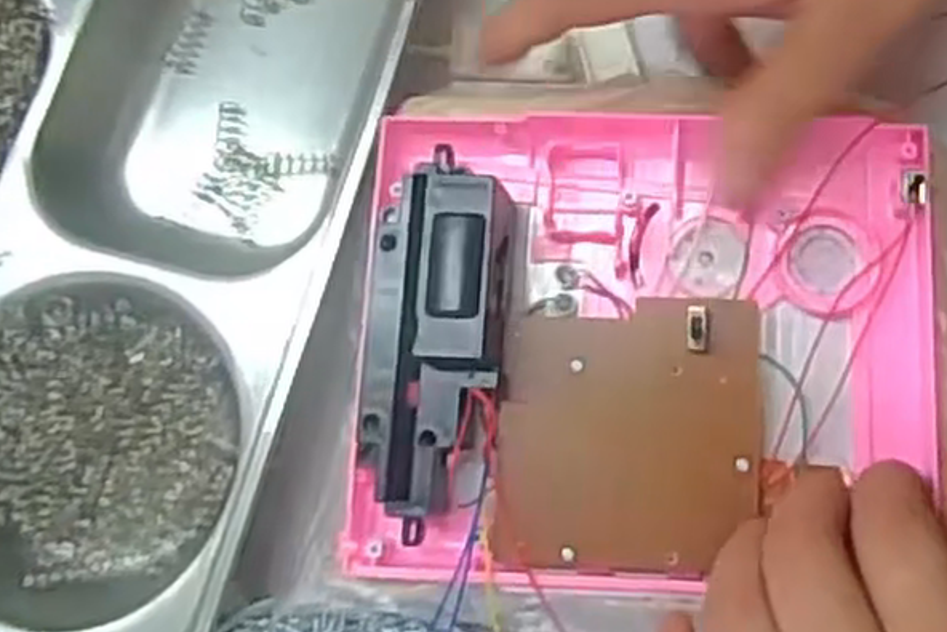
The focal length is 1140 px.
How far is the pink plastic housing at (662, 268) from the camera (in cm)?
31.5
